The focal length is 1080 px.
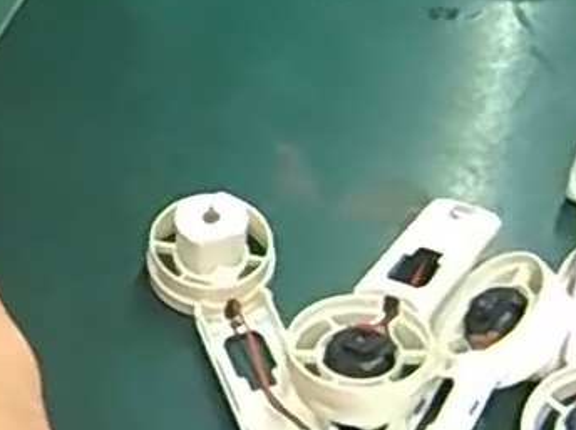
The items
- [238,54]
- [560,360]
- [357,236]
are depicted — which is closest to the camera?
[560,360]

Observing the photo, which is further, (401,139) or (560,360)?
(401,139)

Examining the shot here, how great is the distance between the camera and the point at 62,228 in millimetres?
365

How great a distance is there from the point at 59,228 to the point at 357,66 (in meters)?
0.128

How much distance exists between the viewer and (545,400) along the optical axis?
30.7 cm

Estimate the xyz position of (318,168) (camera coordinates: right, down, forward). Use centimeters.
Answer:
(1.0, -1.6, 37.4)

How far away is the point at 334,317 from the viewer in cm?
31.7

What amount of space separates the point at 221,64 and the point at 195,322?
12.0 cm

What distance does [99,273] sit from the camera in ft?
1.153

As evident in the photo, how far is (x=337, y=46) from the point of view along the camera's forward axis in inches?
16.25

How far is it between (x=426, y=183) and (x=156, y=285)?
104 millimetres

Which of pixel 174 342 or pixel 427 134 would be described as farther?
pixel 427 134

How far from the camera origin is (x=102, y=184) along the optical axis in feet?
1.223

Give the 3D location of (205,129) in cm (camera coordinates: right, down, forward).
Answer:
(-3.0, -3.1, 38.4)

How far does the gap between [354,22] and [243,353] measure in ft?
0.525

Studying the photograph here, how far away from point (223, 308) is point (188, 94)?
101mm

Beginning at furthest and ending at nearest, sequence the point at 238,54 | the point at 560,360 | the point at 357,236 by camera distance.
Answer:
the point at 238,54
the point at 357,236
the point at 560,360

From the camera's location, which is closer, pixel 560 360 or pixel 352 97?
pixel 560 360

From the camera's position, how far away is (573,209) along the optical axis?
1.225 ft

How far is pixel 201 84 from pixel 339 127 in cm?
5.4

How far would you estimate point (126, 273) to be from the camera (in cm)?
34.9

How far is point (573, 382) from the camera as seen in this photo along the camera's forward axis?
305 millimetres

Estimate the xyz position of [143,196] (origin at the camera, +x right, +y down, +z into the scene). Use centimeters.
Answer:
(-5.0, -0.6, 36.8)
